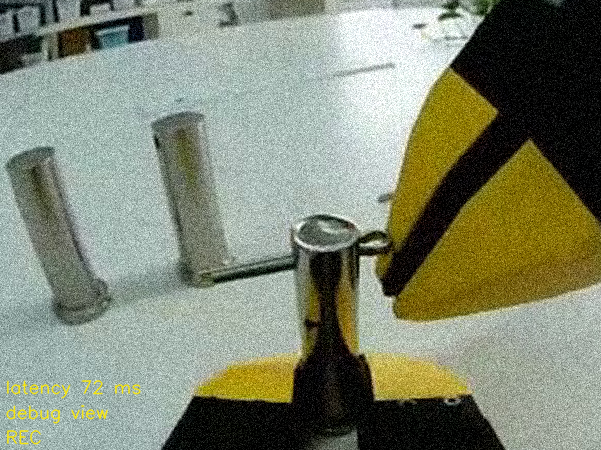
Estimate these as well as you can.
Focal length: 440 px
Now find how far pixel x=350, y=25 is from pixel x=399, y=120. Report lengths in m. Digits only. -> 0.639
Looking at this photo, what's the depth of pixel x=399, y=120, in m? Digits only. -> 0.321
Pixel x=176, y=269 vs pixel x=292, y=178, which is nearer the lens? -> pixel x=176, y=269
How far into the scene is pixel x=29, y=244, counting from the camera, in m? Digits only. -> 0.201
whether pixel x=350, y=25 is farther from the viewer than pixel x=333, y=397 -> Yep.
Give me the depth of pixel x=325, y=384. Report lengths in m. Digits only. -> 0.106
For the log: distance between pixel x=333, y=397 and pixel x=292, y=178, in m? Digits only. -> 0.159
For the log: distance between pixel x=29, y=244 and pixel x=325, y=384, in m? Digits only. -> 0.179
